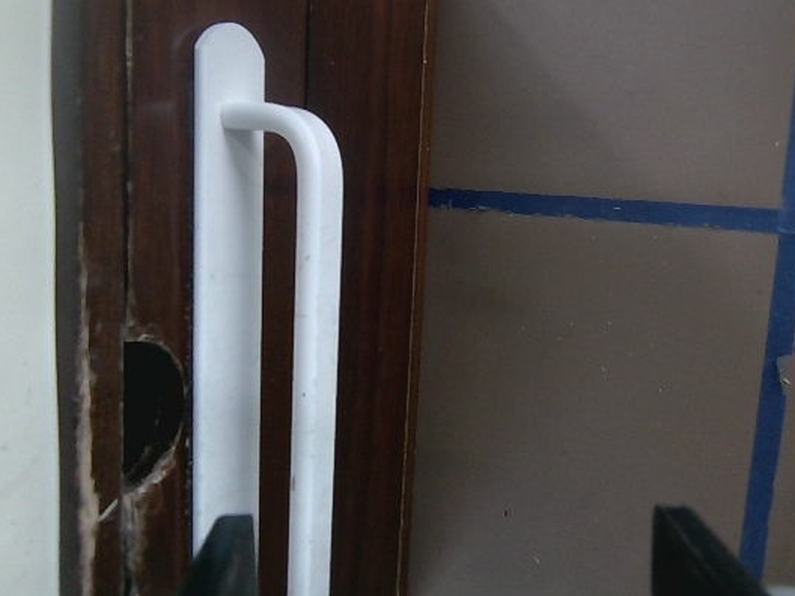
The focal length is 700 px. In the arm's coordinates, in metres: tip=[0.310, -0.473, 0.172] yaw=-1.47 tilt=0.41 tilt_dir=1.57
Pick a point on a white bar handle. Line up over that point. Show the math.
White bar handle: pixel (232, 110)
Spot straight below the gripper: (581, 374)
Error right in the picture ≈ -0.060 m
Error up in the picture ≈ 0.102 m
Picture right, in the arm's axes = (cos(yaw), sin(yaw)) = (cos(-1.47), sin(-1.47)) = (0.101, -0.995)
Picture up, in the arm's axes = (-sin(yaw), cos(yaw)) = (0.995, 0.101)
Move = error right * picture right + error up * picture up = -0.060 * (0.101, -0.995) + 0.102 * (0.995, 0.101) = (0.095, 0.070) m
Target = tip + move = (0.310, -0.473) + (0.095, 0.070) = (0.405, -0.403) m
Distance to move = sqrt(0.095^2 + 0.070^2) = 0.118 m
Already lined up (within 0.02 m)? 0.118 >= 0.02, so no
